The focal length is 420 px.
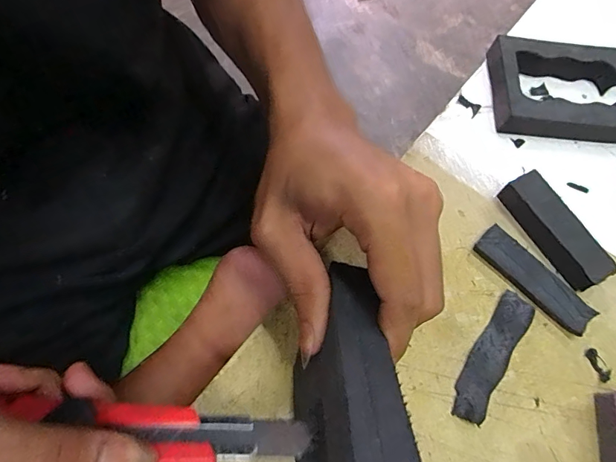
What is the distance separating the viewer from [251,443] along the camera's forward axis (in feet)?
0.600

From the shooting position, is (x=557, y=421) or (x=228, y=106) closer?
(x=557, y=421)

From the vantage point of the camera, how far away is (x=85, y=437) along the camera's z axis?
166 mm

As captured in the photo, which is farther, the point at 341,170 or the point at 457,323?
the point at 457,323

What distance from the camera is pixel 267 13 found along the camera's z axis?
269 millimetres

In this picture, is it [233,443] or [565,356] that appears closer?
[233,443]

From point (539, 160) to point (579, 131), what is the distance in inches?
1.38

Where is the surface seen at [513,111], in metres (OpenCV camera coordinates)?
(0.153, -0.088, 0.307)

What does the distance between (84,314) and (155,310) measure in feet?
0.343

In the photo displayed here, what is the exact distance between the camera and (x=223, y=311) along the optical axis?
1.302 ft

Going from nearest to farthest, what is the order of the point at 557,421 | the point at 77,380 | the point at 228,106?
the point at 77,380 → the point at 557,421 → the point at 228,106

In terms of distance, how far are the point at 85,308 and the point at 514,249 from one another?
34.7cm

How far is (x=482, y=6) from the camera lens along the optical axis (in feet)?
4.515

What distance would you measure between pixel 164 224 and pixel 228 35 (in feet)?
0.563

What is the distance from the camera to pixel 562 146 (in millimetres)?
322

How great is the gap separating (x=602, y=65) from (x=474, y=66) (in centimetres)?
101.0

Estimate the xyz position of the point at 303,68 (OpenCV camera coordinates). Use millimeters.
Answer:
(-3, -92, 238)

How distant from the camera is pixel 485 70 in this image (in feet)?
1.149

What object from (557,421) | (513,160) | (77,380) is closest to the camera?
(77,380)

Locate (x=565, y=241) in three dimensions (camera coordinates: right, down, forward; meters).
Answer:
(0.164, 0.007, 0.263)

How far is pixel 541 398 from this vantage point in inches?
9.71

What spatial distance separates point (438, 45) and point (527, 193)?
1186 millimetres

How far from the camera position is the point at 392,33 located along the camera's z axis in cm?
132.2
